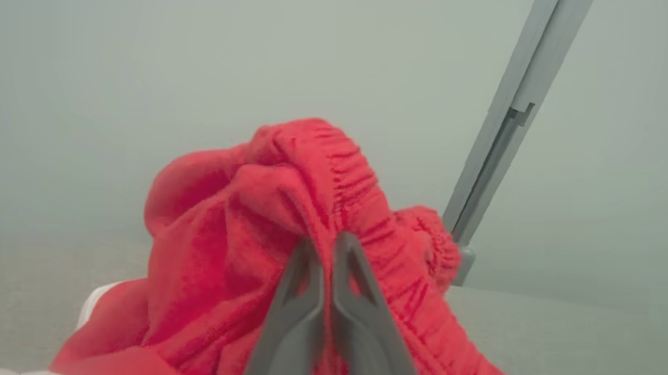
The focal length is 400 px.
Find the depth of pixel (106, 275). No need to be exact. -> Roughly 30 centimeters from the viewpoint.
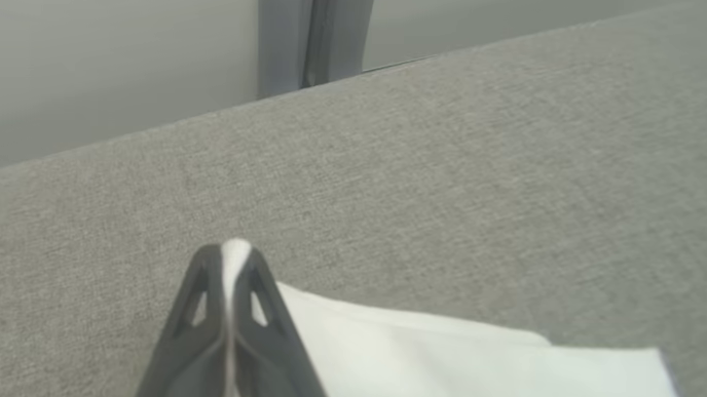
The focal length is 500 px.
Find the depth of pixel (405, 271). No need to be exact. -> Roughly 15 centimeters from the viewpoint.
